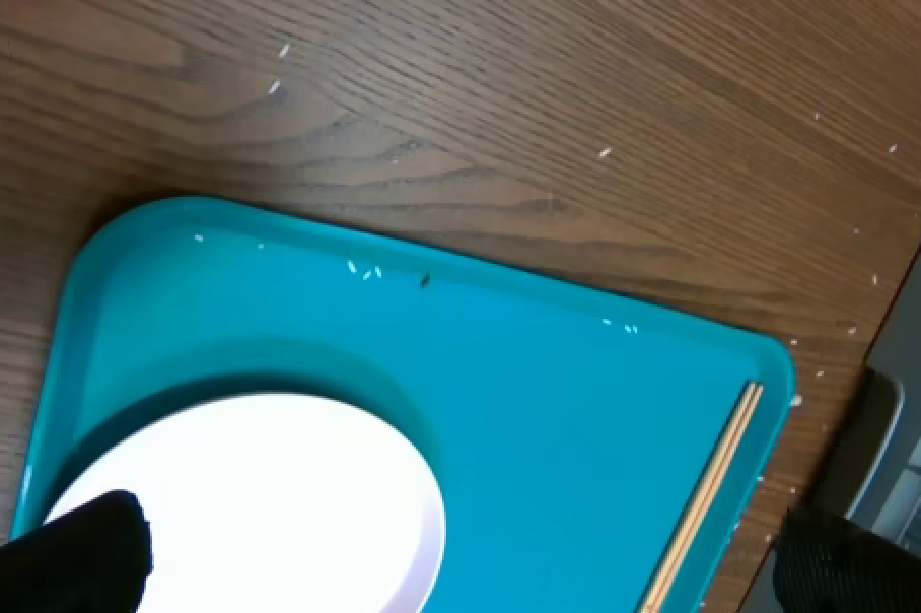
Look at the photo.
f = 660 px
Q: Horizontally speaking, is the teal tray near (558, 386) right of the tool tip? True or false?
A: true
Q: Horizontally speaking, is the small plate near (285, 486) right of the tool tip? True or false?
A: false
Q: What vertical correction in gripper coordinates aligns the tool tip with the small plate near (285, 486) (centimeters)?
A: The up/down offset of the small plate near (285, 486) from the tool axis, in the tool frame, is 14.3 cm down.
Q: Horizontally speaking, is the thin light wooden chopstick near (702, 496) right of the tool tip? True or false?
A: true
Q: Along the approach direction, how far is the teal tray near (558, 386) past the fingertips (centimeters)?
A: The gripper's remaining advance to be level with the teal tray near (558, 386) is 23.3 cm.
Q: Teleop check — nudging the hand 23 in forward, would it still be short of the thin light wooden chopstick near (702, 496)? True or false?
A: false
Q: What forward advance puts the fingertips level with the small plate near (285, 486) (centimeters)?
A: Depth-wise, along the approach, the small plate near (285, 486) lies in front of the fingers by 16.5 cm.
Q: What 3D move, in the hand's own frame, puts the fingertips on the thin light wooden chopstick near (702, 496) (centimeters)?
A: In the end effector's own frame, reaching the thin light wooden chopstick near (702, 496) takes a move of 15.7 cm to the right, 23.9 cm down and 26.1 cm forward.
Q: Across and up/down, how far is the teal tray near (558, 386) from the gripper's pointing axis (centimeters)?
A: The alignment correction needed for the teal tray near (558, 386) in the gripper frame is 5.1 cm to the right and 13.3 cm down.
